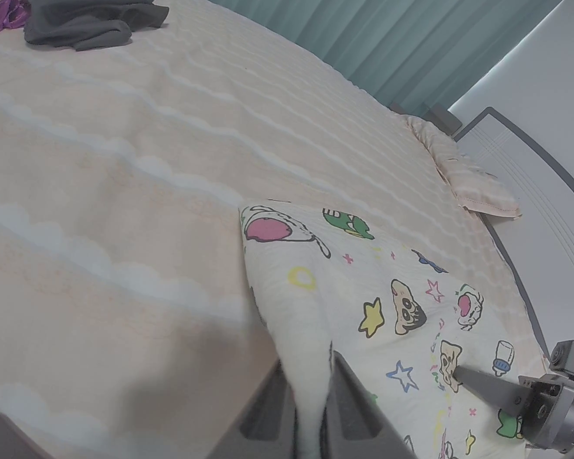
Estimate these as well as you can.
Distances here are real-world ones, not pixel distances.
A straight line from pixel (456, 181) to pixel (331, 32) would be 107.7 centimetres long.
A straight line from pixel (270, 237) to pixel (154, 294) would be 6.6 centimetres long.
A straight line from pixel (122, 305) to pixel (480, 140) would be 153.0 centimetres long.
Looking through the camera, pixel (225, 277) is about 13.0 centimetres away.
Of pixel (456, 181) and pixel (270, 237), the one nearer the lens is pixel (270, 237).
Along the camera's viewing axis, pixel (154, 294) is 10.5 centimetres out.
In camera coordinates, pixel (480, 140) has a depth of 94.8 centimetres.
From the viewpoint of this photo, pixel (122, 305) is 9.4 centimetres away.
